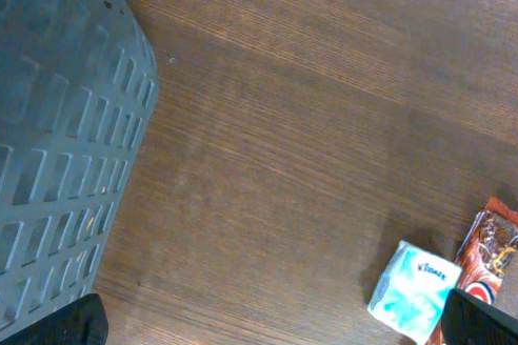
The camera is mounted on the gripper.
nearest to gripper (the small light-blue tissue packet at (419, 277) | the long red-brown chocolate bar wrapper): the small light-blue tissue packet
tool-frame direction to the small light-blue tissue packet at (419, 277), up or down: down
